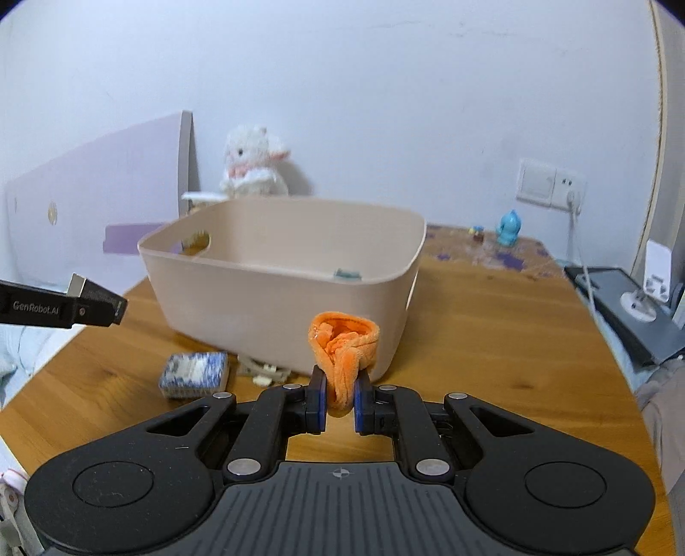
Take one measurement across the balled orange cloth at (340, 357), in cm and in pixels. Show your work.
True size ≈ 4.5 cm
Edge pixels: (333, 416), (346, 314)
Size in pixels = sqrt((346 - 333)^2 + (416 - 314)^2) = 103 px
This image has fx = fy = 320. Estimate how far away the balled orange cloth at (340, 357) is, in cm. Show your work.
Distance = focal length * true size / size in pixels = 320 * 4.5 / 103 = 14.0 cm
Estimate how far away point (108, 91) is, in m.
0.629
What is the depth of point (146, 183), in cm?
69.5
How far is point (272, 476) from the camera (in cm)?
5.4
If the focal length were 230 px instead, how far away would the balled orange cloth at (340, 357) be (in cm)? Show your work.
Distance = focal length * true size / size in pixels = 230 * 4.5 / 103 = 10.0 cm
